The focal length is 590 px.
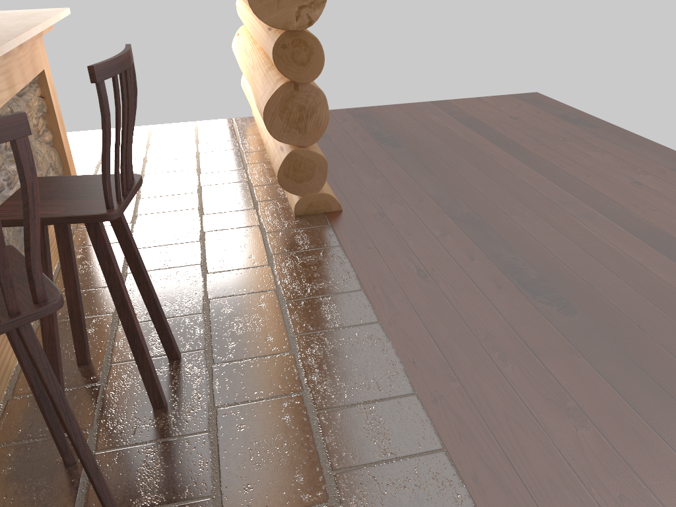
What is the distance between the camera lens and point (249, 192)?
169 inches

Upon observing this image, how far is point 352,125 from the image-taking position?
577 cm

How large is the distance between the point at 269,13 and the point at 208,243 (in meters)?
1.37

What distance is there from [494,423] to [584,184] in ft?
8.65

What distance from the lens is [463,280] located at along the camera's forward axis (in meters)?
3.12

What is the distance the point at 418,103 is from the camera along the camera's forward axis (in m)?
6.42

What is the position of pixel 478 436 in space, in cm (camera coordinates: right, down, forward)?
(51, 67, 215)

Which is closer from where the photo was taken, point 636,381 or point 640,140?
point 636,381

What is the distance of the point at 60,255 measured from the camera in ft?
7.46

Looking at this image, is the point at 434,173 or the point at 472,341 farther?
the point at 434,173

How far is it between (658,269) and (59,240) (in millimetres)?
2944

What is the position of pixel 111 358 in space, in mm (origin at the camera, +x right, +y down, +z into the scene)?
(-1011, 467, 2610)

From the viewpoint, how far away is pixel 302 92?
11.6 feet

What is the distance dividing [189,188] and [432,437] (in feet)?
9.59

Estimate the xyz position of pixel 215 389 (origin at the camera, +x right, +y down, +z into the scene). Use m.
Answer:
(-0.50, 0.56, 2.41)

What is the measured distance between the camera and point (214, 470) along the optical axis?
2.04 meters

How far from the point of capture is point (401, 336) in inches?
106

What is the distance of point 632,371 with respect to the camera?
243cm

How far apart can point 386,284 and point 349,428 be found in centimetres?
105

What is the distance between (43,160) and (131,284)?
1.06 meters

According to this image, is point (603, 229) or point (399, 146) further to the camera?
point (399, 146)

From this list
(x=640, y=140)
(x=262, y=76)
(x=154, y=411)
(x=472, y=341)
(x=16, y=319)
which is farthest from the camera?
(x=640, y=140)

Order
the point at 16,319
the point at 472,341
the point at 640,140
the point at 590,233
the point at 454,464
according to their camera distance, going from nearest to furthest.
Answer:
the point at 16,319
the point at 454,464
the point at 472,341
the point at 590,233
the point at 640,140
